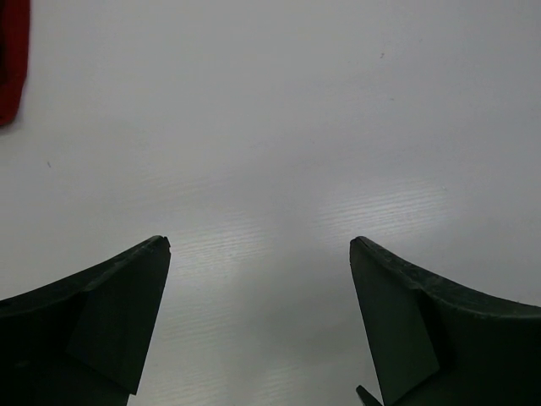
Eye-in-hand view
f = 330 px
<question>How far back from the lens is the spot at pixel (x=412, y=144)? Roughly is fine.</question>
<answer>33 centimetres</answer>
<question>Does the spot at pixel (x=412, y=150) fall at a range of less than 20 centimetres from the camera?</question>
<answer>no</answer>
<question>Which is farther out, the spot at pixel (x=335, y=161) or the spot at pixel (x=128, y=280)?</question>
<answer>the spot at pixel (x=335, y=161)</answer>
<question>Which has the larger depth value, the spot at pixel (x=378, y=283) or the spot at pixel (x=60, y=95)?</question>
<answer>the spot at pixel (x=60, y=95)</answer>
<question>Please report the distance between the lens and the spot at pixel (x=489, y=17). Roughly is fine.</question>
<answer>36 centimetres</answer>
<question>From the spot at pixel (x=128, y=280), how far is the spot at pixel (x=378, y=283)? Roughly is fine.</question>
<answer>9 centimetres</answer>
